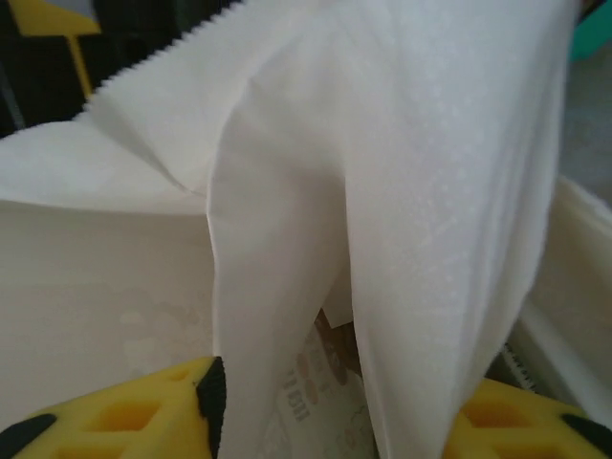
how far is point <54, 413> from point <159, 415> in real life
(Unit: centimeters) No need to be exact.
Around 2 centimeters
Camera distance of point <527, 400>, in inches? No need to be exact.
Around 3 inches
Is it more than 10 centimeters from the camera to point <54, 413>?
No
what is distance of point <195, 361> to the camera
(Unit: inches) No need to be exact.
Around 3 inches
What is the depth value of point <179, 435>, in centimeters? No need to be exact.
Around 7 centimeters
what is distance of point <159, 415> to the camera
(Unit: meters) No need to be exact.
Around 0.06 meters
